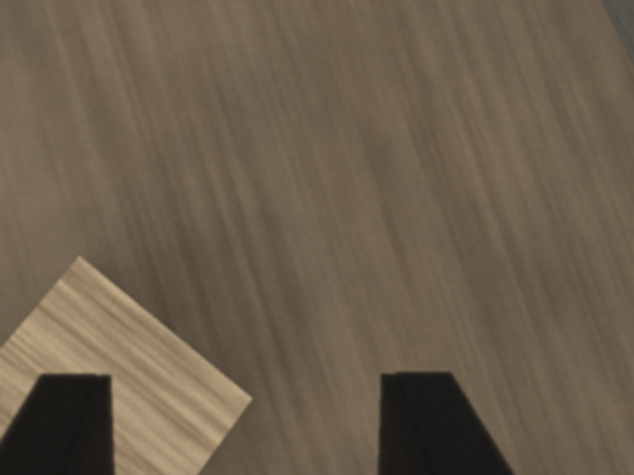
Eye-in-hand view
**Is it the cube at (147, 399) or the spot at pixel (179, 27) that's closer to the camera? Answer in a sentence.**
The cube at (147, 399) sits closer.

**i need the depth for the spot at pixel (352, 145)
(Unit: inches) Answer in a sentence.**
Its depth is about 13.9 in.

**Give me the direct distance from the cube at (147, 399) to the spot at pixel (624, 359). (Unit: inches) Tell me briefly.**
About 7.9 in apart.

